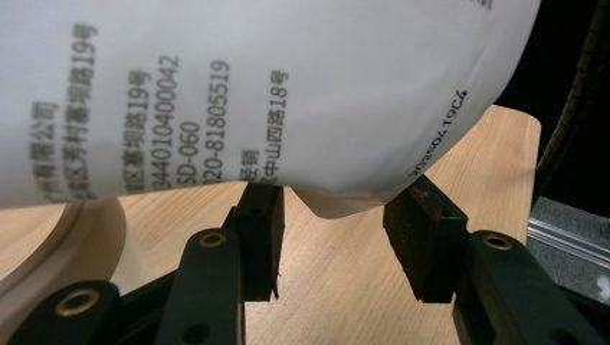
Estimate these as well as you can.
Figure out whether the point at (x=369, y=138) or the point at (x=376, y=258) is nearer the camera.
point at (x=369, y=138)

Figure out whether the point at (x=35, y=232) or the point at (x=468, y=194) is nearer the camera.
point at (x=35, y=232)

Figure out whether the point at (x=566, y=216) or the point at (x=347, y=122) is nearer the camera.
point at (x=347, y=122)

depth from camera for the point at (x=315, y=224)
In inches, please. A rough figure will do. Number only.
8

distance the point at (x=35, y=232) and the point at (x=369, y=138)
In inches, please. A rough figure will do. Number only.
9

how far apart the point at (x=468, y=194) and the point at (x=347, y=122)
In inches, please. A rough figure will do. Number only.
8

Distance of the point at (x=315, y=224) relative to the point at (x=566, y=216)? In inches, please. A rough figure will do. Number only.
48

